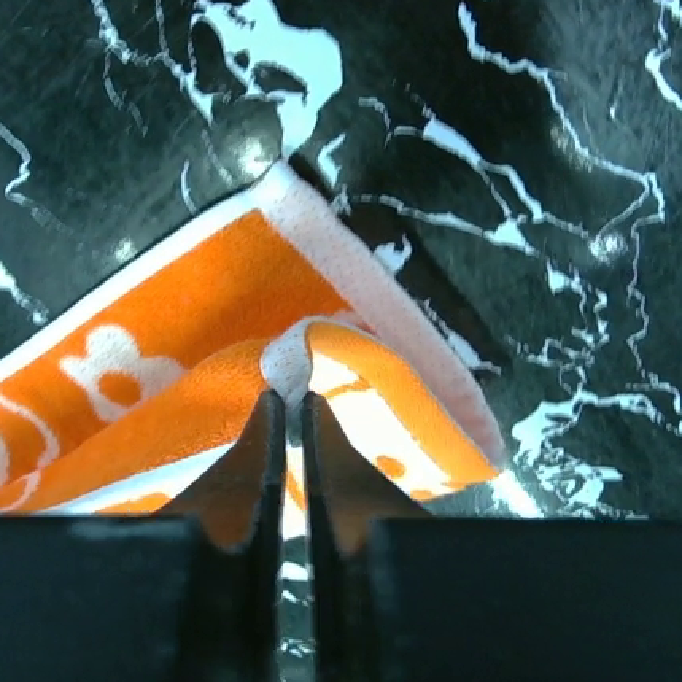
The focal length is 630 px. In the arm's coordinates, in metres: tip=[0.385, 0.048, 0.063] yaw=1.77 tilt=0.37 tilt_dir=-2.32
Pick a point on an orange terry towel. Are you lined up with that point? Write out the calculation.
Orange terry towel: at (110, 410)
Where the gripper would land: (322, 330)
Error right in the image ≈ -0.084 m
Error up in the image ≈ -0.058 m
Image right, in the arm's axes = (cos(yaw), sin(yaw)) = (cos(1.77), sin(1.77)) = (-0.198, 0.980)
Image up, in the arm's axes = (-sin(yaw), cos(yaw)) = (-0.980, -0.198)
Move = error right × image right + error up × image up = -0.084 × (-0.198, 0.980) + (-0.058) × (-0.980, -0.198) = (0.073, -0.071) m
New position = tip + move = (0.385, 0.048) + (0.073, -0.071) = (0.458, -0.023) m
Length of the move = √(0.073² + (-0.071)²) = 0.102 m
Lined up (within 0.02 m)? 0.102 ≥ 0.02, so no
